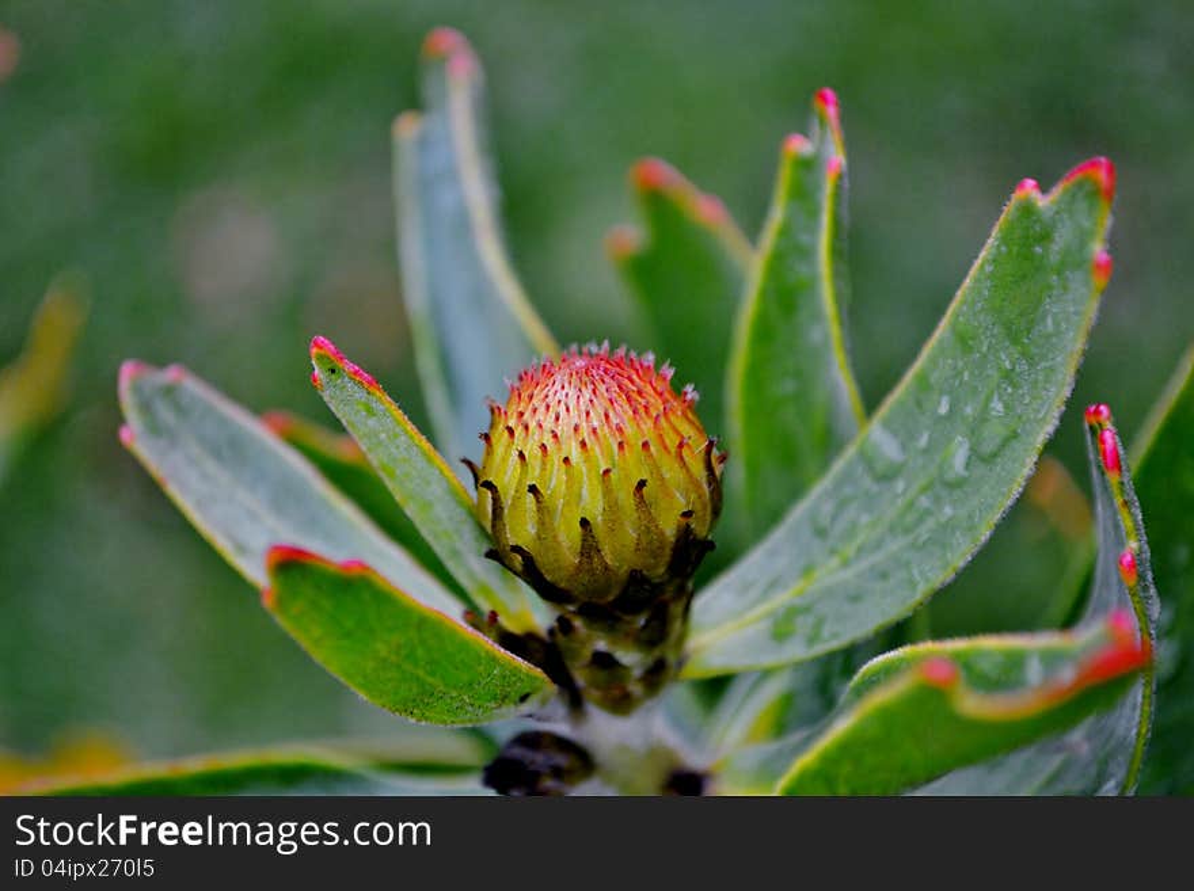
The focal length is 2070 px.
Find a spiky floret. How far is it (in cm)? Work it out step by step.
Position in the image: (597, 475)
Endpoints: (551, 597), (646, 353)
Size in pixels = √((646 - 551)² + (597 - 353)²) = 262 px
True size ≈ 3.3 cm
Distance = focal length · true size / size in pixels = 2070 · 3.3 / 262 = 26.1 cm
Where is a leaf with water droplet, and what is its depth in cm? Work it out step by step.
Position in the image: (938, 472)
Endpoints: (702, 676), (1109, 204)
Size in pixels = √((1109 - 702)² + (676 - 204)²) = 623 px
True size ≈ 7.9 cm
Distance = focal length · true size / size in pixels = 2070 · 7.9 / 623 = 26.2 cm
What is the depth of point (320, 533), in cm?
29.7
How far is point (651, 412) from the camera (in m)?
0.27
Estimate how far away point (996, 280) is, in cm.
25.3
